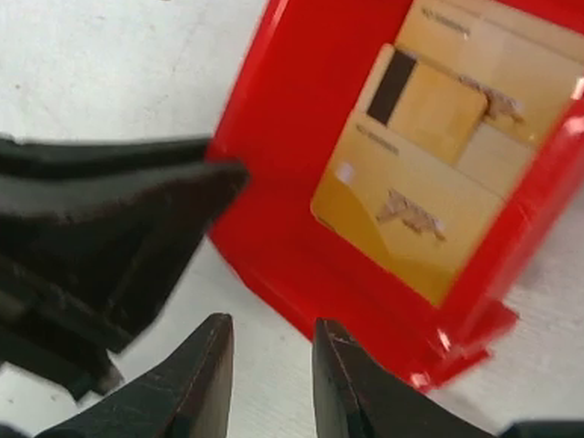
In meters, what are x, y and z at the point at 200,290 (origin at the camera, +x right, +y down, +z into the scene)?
(-0.053, 0.042, 0.341)

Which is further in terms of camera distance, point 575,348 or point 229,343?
point 575,348

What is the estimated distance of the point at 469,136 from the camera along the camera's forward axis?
0.797 feet

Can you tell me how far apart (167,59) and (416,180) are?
0.510 feet

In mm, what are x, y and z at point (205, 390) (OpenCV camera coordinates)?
(-14, 27, 93)

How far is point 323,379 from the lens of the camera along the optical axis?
0.378 feet

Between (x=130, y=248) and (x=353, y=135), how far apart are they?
114 mm

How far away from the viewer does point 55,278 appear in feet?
0.607

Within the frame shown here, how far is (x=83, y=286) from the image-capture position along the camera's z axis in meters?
0.196

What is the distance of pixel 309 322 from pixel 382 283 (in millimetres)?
46

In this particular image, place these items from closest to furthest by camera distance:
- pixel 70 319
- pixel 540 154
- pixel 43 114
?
1. pixel 540 154
2. pixel 70 319
3. pixel 43 114

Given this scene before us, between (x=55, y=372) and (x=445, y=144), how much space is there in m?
0.172

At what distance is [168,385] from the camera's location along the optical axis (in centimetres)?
9.4

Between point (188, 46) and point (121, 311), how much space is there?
0.164m

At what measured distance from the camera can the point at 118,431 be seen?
7.4 centimetres

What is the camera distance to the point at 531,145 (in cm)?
23.0

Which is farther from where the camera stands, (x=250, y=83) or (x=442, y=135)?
(x=442, y=135)

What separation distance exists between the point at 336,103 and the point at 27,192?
0.134 metres

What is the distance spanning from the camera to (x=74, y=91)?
14.11 inches

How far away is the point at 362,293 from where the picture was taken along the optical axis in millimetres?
275

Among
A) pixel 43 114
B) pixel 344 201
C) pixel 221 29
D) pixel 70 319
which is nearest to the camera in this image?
pixel 70 319

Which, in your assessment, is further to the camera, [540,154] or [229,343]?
[540,154]

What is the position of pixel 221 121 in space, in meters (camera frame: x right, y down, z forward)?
(-0.027, -0.037, 0.232)
